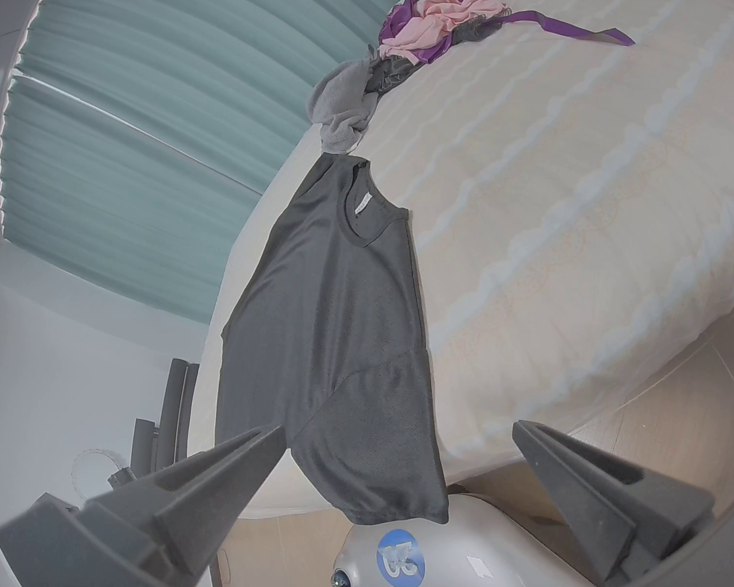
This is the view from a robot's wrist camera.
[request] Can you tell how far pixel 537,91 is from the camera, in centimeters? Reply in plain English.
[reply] The depth of pixel 537,91 is 16.1 cm.
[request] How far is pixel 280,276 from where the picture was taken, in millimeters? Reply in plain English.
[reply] Pixel 280,276 has a depth from the camera of 447 mm.
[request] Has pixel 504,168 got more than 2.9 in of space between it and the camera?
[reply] Yes.
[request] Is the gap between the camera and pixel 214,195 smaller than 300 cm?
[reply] Yes.
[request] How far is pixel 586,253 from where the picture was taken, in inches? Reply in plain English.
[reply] The depth of pixel 586,253 is 4.1 in.
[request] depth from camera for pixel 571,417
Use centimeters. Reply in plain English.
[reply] Looking through the camera, pixel 571,417 is about 11.4 cm away.
